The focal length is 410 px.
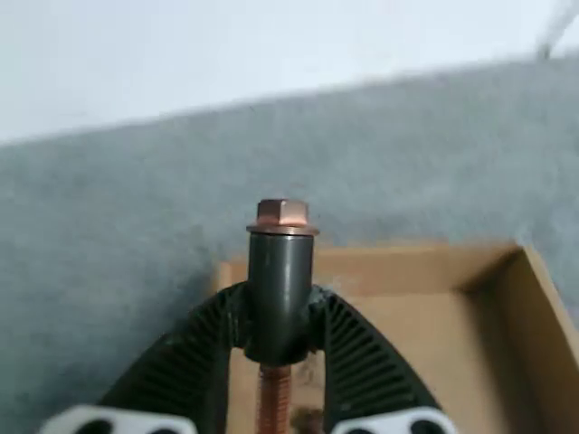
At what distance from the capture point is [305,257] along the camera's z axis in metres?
0.12

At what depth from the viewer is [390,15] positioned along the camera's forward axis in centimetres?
33.8

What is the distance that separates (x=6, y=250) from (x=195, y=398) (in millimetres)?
255

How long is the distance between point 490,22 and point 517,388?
31.7 cm

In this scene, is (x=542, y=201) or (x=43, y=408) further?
(x=542, y=201)

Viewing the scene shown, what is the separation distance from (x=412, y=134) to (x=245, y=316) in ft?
0.88

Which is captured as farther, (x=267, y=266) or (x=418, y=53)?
(x=418, y=53)

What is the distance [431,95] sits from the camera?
37.9cm

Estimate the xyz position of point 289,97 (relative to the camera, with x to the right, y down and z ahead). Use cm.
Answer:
(-1.0, -10.7, 36.4)

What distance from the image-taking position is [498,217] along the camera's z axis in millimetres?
277

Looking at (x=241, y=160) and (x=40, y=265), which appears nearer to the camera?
(x=40, y=265)

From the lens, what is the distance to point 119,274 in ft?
0.83

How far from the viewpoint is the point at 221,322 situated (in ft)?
0.34

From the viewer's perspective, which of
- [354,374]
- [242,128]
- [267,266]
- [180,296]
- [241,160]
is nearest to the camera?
[354,374]

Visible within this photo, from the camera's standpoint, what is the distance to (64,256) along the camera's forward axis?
0.27 meters

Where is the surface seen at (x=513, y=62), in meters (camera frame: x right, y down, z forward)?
(0.214, -0.155, 0.410)

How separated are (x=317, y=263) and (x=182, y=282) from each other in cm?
9.0

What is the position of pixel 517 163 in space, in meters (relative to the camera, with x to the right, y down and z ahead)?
(0.165, -0.041, 0.312)

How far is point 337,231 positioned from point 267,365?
0.537 ft

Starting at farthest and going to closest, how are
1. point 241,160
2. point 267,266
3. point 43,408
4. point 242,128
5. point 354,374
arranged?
point 242,128
point 241,160
point 43,408
point 267,266
point 354,374

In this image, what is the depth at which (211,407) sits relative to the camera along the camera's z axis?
8.2 centimetres

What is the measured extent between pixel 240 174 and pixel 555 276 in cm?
22.1

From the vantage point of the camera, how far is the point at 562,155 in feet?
1.04
